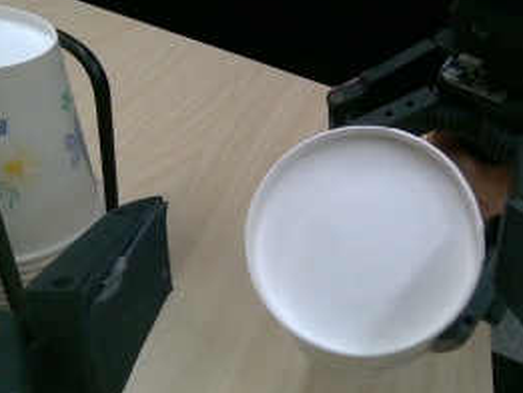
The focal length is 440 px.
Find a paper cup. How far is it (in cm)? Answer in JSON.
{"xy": [365, 241], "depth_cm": 10.0}
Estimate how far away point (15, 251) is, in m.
0.173
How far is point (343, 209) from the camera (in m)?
0.102
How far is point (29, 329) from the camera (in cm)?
6.5
